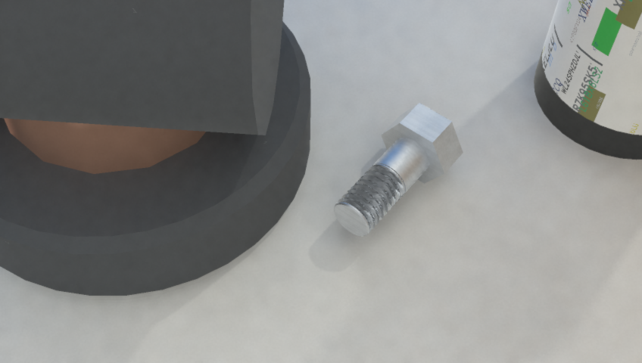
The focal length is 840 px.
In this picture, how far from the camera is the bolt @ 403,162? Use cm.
30.0
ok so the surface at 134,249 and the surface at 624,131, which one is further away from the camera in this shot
surface at 624,131
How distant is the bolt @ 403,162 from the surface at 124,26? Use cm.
12.4
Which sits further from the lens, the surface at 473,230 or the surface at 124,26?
surface at 473,230
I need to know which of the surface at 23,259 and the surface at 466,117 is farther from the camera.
surface at 466,117
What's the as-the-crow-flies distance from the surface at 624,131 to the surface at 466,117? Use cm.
6.0
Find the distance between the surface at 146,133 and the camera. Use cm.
26.5
